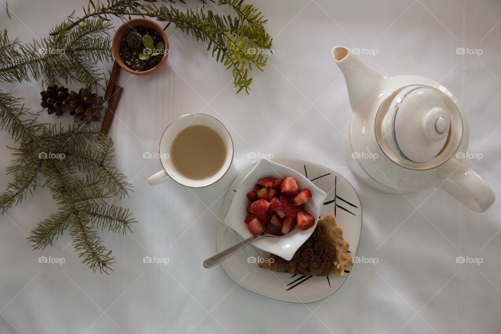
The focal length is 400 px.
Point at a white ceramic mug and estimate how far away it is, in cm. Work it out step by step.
Position in the image: (168, 142)
Endpoints: (151, 185), (222, 123)
Span in pixels = √((222 − 151)² + (185 − 123)²) = 94 px
Physical span ≈ 11.6 cm
Depth = focal length × physical span ÷ span in pixels = 400 × 11.6 ÷ 94 = 49.4 cm
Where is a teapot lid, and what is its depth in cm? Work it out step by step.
Position in the image: (419, 123)
Endpoints: (407, 162), (429, 87)
Span in pixels = √((429 − 407)² + (162 − 87)²) = 78 px
Physical span ≈ 7.7 cm
Depth = focal length × physical span ÷ span in pixels = 400 × 7.7 ÷ 78 = 39.5 cm
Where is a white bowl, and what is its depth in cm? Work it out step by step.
Position in the image: (243, 202)
Endpoints: (250, 171), (297, 248)
Span in pixels = √((297 − 250)² + (248 − 171)²) = 90 px
Physical span ≈ 10.9 cm
Depth = focal length × physical span ÷ span in pixels = 400 × 10.9 ÷ 90 = 48.4 cm
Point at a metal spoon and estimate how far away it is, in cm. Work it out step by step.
Position in the image: (238, 248)
Endpoints: (203, 263), (294, 225)
Span in pixels = √((294 − 203)² + (263 − 225)²) = 99 px
Physical span ≈ 11.8 cm
Depth = focal length × physical span ÷ span in pixels = 400 × 11.8 ÷ 99 = 47.7 cm
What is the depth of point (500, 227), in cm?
53.3
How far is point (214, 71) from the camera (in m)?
0.53
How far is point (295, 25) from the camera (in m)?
0.53
